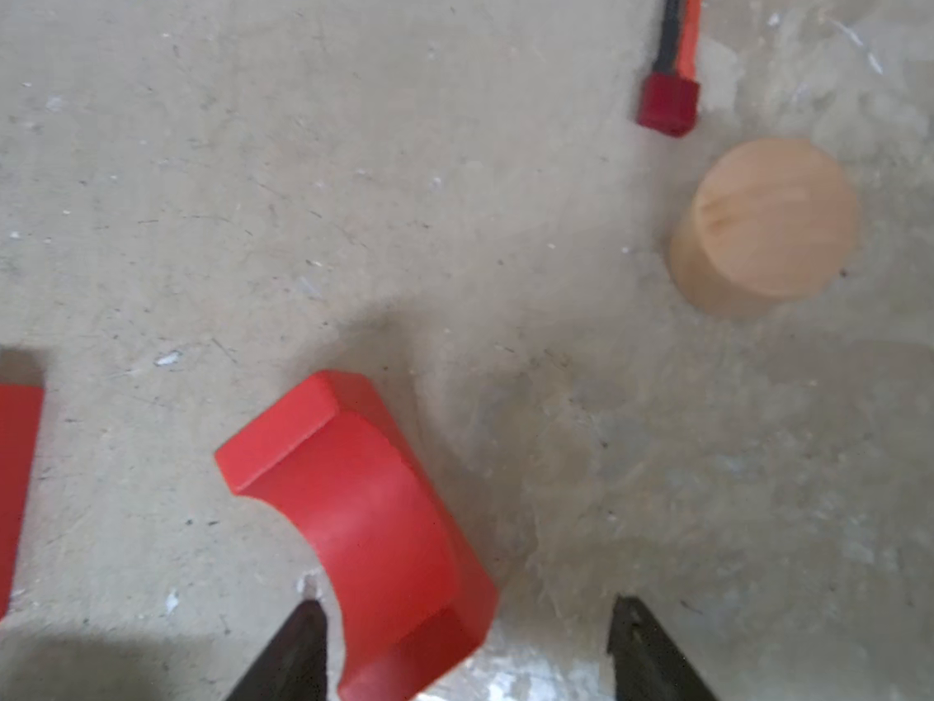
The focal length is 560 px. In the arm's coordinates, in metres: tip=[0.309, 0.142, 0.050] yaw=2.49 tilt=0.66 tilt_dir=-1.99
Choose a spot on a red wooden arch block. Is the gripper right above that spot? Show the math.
Red wooden arch block: at (369, 536)
Spot straight below the gripper: (479, 594)
Offset right in the image ~ -0.026 m
Offset up in the image ~ 0.009 m
Image right, in the arm's axes = (cos(yaw), sin(yaw)) = (cos(2.49), sin(2.49)) = (-0.795, 0.606)
Image up, in the arm's axes = (-sin(yaw), cos(yaw)) = (-0.606, -0.795)
Move = offset right * image right + offset up * image up = -0.026 * (-0.795, 0.606) + 0.009 * (-0.606, -0.795) = (0.015, -0.023) m
New position = tip + move = (0.309, 0.142) + (0.015, -0.023) = (0.324, 0.119) m
Length of the move = sqrt(0.015**2 + (-0.023)**2) = 0.027 m
Lined up (within 0.02 m)? 0.027 >= 0.02, so no
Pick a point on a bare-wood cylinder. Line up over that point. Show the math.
Bare-wood cylinder: at (764, 227)
Spot straight below the gripper: (479, 594)
Offset right in the image ~ 0.057 m
Offset up in the image ~ 0.066 m
Image right, in the arm's axes = (cos(yaw), sin(yaw)) = (cos(2.49), sin(2.49)) = (-0.795, 0.606)
Image up, in the arm's axes = (-sin(yaw), cos(yaw)) = (-0.606, -0.795)
Move = offset right * image right + offset up * image up = 0.057 * (-0.795, 0.606) + 0.066 * (-0.606, -0.795) = (-0.085, -0.018) m
New position = tip + move = (0.309, 0.142) + (-0.085, -0.018) = (0.224, 0.124) m
Length of the move = sqrt((-0.085)**2 + (-0.018)**2) = 0.087 m
Lined up to begin with (within 0.02 m)? 0.087 >= 0.02, so no
